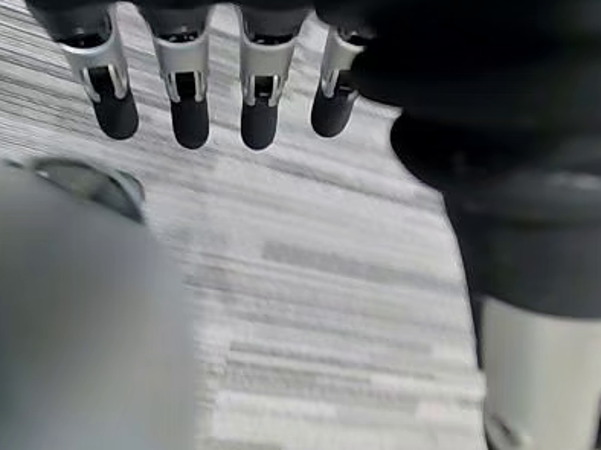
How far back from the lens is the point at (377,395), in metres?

approximately 0.753 m

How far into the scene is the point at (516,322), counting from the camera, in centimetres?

approximately 7.6 cm

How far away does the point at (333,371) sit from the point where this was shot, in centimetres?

approximately 71.7 cm

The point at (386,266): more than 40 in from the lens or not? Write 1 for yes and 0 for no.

0

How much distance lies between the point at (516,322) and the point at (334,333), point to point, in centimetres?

approximately 64.9 cm

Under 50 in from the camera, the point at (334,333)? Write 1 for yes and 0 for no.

1

